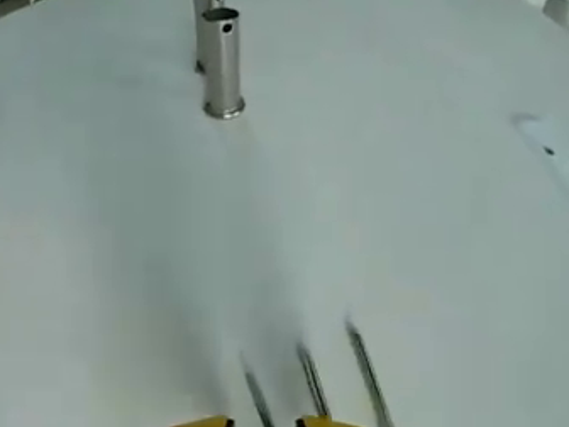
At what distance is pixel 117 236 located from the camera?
6.18 inches

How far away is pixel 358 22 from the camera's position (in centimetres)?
31.5

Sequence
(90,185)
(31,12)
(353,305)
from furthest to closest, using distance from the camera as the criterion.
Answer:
1. (31,12)
2. (90,185)
3. (353,305)

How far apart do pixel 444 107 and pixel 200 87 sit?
0.575 feet

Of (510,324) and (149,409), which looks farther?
(510,324)

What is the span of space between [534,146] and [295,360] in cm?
25.4

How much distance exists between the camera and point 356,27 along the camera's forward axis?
0.307m

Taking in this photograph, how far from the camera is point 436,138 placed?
0.724ft

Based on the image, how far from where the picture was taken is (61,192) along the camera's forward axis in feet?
0.556

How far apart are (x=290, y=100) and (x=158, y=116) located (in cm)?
8.3

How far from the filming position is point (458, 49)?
31.7 centimetres

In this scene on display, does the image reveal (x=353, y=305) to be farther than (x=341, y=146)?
No

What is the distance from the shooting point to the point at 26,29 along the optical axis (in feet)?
1.008

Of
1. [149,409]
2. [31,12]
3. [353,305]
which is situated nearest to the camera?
[149,409]

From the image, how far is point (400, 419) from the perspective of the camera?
12.1 cm

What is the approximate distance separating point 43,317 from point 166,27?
0.266 m

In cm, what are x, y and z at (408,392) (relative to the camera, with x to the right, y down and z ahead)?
(5.3, 7.1, 12.8)

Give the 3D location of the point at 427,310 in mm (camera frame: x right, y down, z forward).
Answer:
(66, 42, 150)

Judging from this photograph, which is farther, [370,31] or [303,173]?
[370,31]

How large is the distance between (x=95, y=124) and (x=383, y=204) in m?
0.179

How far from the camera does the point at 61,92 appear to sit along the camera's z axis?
0.224 m

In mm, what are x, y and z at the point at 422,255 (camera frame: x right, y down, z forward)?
(68, 19, 167)

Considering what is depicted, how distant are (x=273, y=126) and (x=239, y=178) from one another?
0.150ft
